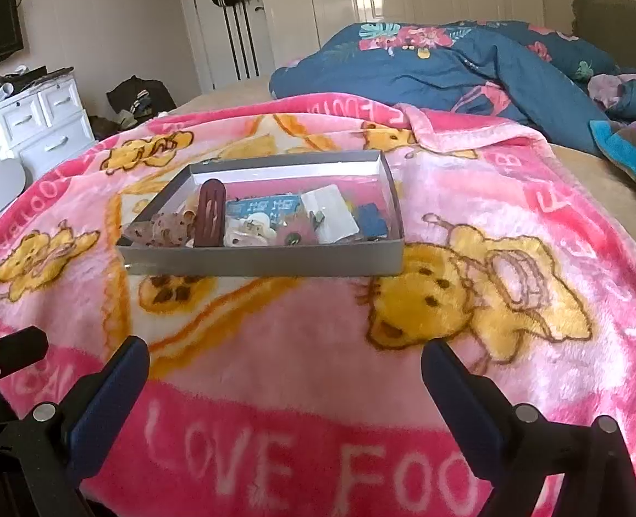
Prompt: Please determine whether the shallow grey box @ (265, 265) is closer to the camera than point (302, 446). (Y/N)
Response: N

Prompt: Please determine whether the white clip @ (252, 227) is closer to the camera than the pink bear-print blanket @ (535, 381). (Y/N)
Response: N

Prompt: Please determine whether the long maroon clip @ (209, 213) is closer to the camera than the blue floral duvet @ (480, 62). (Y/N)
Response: Y

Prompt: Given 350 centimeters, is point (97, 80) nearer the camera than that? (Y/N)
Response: Y

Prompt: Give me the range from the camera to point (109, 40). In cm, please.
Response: 173.9

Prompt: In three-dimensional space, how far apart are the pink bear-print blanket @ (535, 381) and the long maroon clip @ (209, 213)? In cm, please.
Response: 36.1

